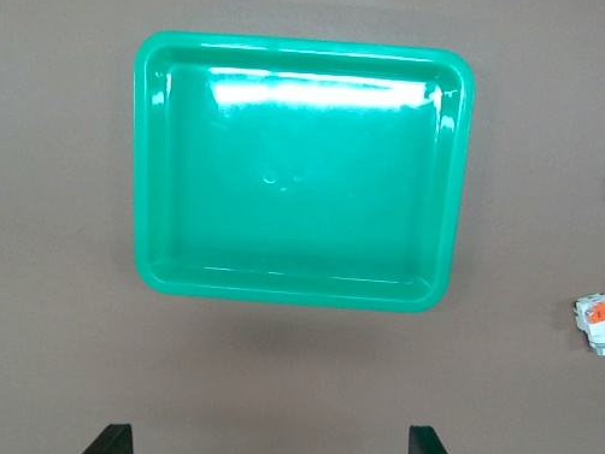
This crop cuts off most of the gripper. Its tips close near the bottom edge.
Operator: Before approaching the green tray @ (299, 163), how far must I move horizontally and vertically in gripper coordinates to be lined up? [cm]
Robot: 0.8 cm to the right, 13.5 cm up
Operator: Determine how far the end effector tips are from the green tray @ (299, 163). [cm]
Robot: 37.0 cm
